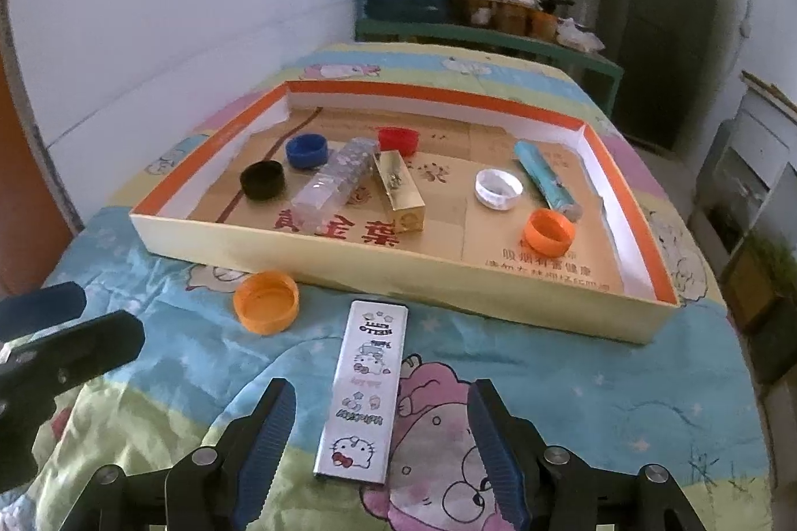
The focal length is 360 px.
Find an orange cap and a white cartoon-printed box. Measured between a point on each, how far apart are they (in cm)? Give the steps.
Orange cap: at (267, 300), depth ≈ 16.0 cm
White cartoon-printed box: at (353, 451), depth ≈ 11.4 cm
Difference in the image plane ≈ 6.8 cm
Depth difference = 16.0 - 11.4 = 4.6 cm
Distance = √(difference in the image plane² + depth difference²) = √(6.8² + 4.6²) = 8.2 cm
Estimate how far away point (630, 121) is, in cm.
152.0
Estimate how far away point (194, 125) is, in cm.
32.5
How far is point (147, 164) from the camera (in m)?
0.272
